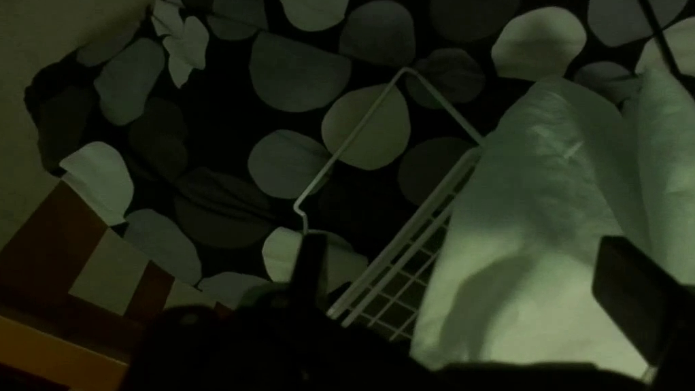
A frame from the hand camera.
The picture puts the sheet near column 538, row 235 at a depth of 19.2 cm.
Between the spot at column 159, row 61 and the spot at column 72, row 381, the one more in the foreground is the spot at column 72, row 381.
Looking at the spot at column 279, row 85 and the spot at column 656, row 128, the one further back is the spot at column 279, row 85.
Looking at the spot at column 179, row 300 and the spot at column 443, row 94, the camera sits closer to the spot at column 443, row 94.
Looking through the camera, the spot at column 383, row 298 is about 43.2 cm away.
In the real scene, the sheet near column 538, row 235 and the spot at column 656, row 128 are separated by 11.8 cm, point to point.
